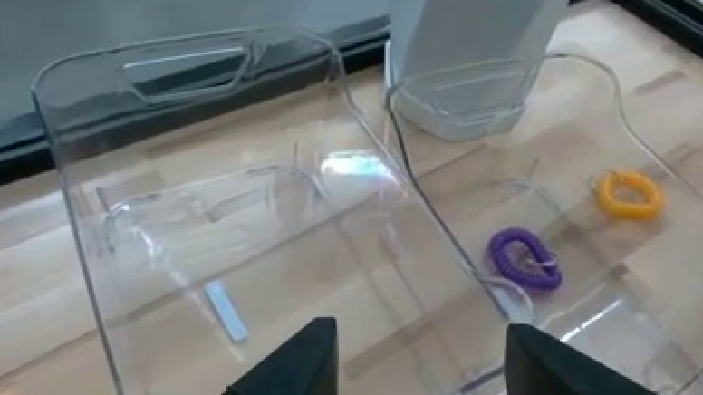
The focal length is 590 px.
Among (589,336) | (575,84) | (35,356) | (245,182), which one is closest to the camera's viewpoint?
(35,356)

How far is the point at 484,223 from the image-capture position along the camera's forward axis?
427 millimetres

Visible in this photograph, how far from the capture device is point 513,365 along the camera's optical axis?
0.097m

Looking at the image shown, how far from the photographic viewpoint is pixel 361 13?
238.5 cm

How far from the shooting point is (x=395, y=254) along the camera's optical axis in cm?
39.6

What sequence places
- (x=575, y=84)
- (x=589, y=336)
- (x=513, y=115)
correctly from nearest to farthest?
(x=589, y=336) < (x=513, y=115) < (x=575, y=84)

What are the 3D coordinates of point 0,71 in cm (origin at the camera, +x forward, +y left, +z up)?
(185.2, 106.3, 37.9)

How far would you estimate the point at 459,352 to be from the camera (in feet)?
1.149

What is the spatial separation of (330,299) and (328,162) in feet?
0.405

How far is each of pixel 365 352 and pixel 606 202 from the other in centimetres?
23.7

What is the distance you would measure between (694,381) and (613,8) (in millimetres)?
483

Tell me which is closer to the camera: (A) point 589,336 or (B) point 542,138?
(A) point 589,336

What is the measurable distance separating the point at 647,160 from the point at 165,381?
425mm

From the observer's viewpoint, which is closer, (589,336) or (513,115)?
(589,336)

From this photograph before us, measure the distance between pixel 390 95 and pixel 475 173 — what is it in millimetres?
97

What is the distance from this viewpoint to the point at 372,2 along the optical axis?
2.455 meters

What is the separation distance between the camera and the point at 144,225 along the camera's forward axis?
15.12 inches

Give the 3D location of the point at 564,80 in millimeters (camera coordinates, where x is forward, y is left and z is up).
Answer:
(570, -207, 113)

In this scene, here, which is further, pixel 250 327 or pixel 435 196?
pixel 435 196

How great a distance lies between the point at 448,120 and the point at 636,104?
8.56 inches

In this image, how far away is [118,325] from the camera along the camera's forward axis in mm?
333

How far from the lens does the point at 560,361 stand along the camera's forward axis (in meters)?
0.085

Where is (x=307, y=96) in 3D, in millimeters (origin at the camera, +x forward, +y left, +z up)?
(496, 36, 82)
